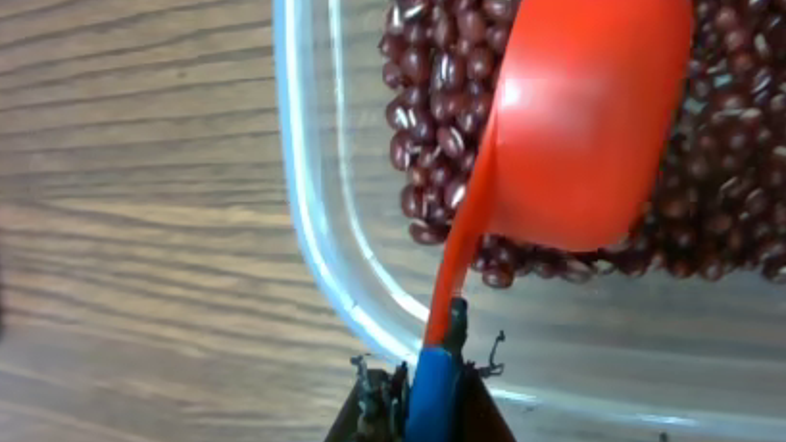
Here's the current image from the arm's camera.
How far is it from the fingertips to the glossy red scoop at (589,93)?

55 millimeters.

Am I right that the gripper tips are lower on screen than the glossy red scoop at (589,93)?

Yes.

